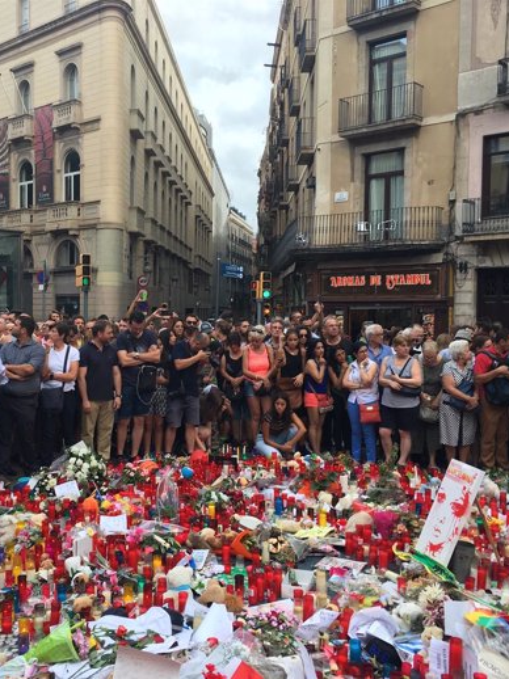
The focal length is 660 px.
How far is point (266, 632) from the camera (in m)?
4.047
